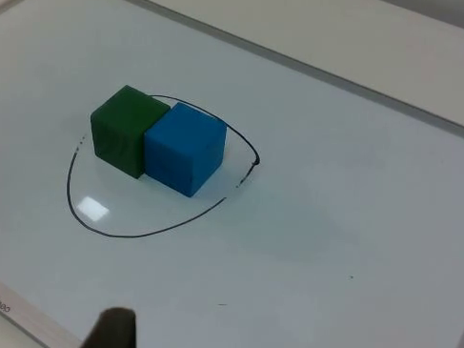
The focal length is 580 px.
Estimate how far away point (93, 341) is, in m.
0.101
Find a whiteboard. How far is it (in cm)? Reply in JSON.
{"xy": [317, 288], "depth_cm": 43.5}
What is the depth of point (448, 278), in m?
0.443
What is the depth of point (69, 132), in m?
0.547
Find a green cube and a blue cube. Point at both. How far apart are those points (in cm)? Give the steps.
Green cube: at (120, 122), depth ≈ 47.8 cm
Blue cube: at (186, 141), depth ≈ 46.4 cm
Gap across the image ≈ 5.6 cm
Depth gap = 47.8 - 46.4 = 1.4 cm
Distance = sqrt(gap across the image^2 + depth gap^2) = sqrt(5.6^2 + 1.4^2) = 5.8 cm
